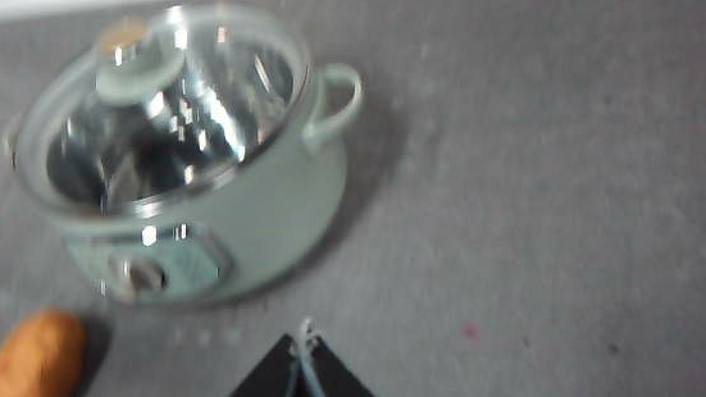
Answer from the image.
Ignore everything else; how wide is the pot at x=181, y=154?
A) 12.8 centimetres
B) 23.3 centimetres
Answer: B
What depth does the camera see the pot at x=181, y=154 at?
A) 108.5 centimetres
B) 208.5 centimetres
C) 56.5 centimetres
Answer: C
